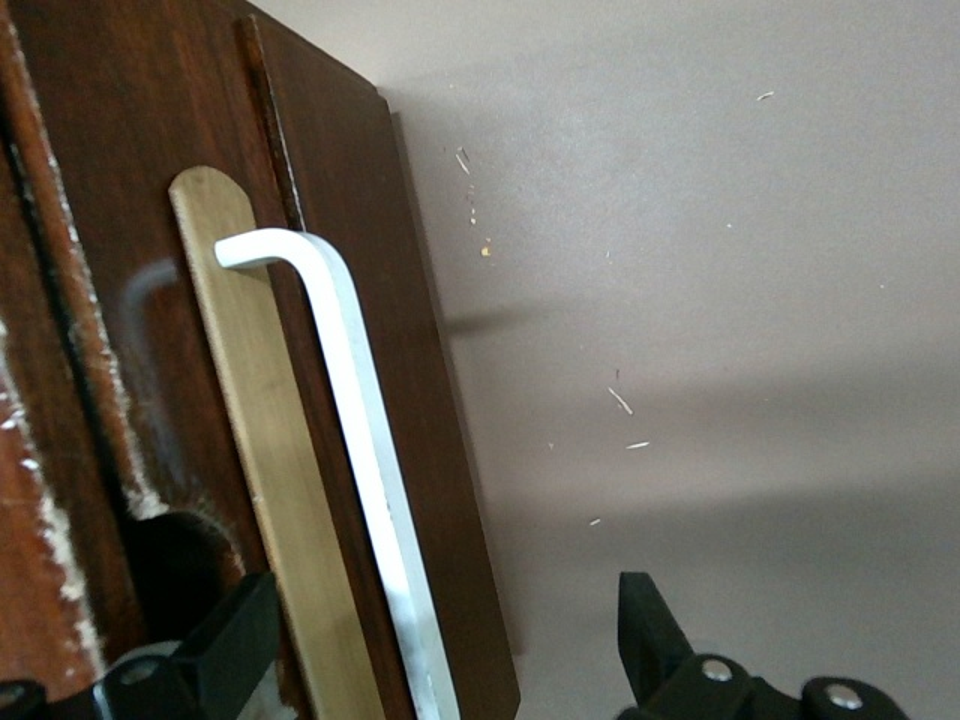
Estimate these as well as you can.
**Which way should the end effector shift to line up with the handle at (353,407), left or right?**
Left, as far as I can tell.

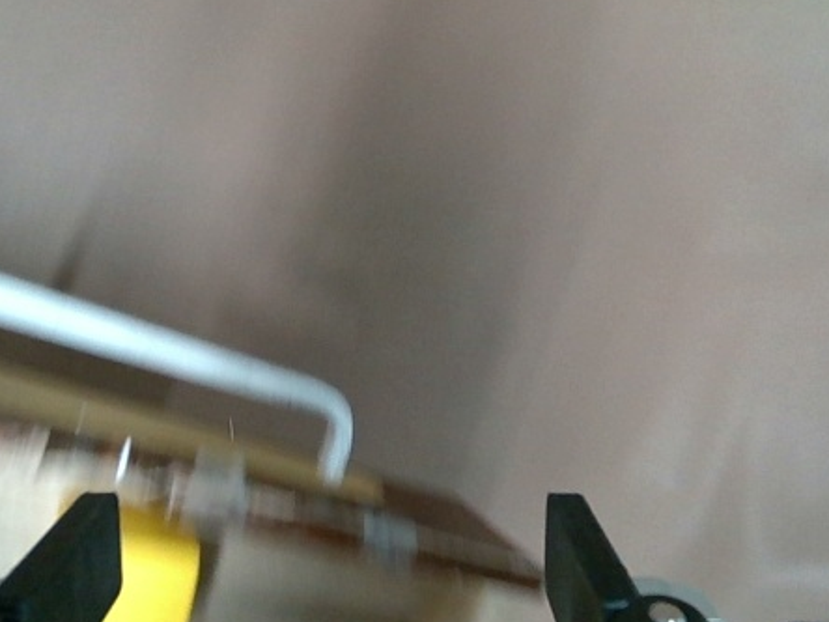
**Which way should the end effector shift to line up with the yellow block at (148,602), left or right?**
Left, as far as I can tell.

